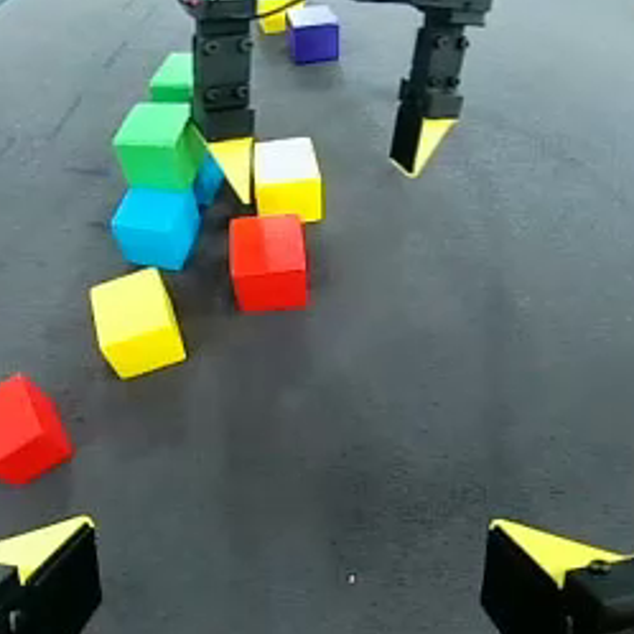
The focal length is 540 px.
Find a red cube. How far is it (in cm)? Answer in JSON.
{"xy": [19, 436], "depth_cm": 18.5}
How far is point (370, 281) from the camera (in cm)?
24.3
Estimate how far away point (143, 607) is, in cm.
17.9
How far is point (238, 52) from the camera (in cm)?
18.8
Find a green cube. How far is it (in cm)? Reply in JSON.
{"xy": [159, 148], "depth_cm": 21.5}
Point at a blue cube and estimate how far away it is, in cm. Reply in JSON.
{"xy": [154, 225], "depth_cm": 22.8}
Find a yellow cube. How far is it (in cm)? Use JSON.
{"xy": [138, 332], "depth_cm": 20.4}
